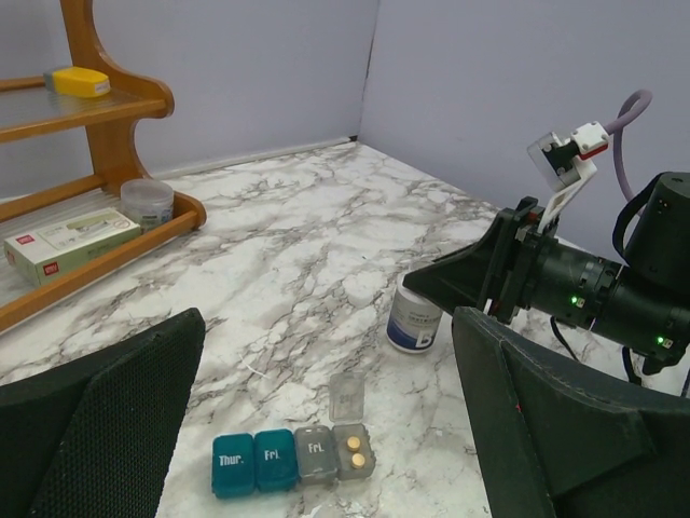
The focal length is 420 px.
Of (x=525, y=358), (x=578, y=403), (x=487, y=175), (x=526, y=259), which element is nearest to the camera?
(x=578, y=403)

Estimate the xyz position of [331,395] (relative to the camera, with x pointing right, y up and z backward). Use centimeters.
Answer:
(-1.5, -11.4, -36.8)

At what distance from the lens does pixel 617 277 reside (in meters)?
0.298

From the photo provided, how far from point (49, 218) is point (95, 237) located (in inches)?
4.80

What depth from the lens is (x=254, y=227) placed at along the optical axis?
0.586 meters

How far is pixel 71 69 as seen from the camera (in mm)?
462

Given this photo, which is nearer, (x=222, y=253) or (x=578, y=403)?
(x=578, y=403)

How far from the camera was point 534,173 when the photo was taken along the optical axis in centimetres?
75.8

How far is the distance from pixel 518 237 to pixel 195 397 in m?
0.287

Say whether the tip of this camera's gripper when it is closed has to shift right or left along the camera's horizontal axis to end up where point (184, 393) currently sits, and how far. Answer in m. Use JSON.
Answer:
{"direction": "left", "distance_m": 0.044}

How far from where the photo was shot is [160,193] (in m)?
0.514

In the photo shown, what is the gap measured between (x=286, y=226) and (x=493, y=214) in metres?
0.379

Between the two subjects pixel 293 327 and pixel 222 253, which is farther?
pixel 222 253

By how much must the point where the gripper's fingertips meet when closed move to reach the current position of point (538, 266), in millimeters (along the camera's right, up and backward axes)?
(148, 18, -163)

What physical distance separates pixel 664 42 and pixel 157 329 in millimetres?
758

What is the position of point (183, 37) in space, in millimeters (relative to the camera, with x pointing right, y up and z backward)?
(-242, 333, -613)

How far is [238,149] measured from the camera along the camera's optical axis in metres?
0.786

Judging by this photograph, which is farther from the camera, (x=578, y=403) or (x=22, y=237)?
(x=22, y=237)

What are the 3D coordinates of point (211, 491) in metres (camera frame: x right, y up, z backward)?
(-0.090, -0.149, -0.276)

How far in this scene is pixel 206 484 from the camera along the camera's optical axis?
0.295 metres

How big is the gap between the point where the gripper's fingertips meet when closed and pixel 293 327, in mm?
297

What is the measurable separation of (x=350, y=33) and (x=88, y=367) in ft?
2.947

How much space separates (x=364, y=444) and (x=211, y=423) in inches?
4.82

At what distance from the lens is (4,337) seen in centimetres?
36.9

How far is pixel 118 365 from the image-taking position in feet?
0.306

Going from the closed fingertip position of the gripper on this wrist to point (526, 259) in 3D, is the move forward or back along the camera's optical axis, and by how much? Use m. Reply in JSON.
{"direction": "forward", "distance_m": 0.159}

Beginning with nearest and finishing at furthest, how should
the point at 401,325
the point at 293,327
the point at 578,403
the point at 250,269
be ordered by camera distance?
the point at 578,403 < the point at 401,325 < the point at 293,327 < the point at 250,269
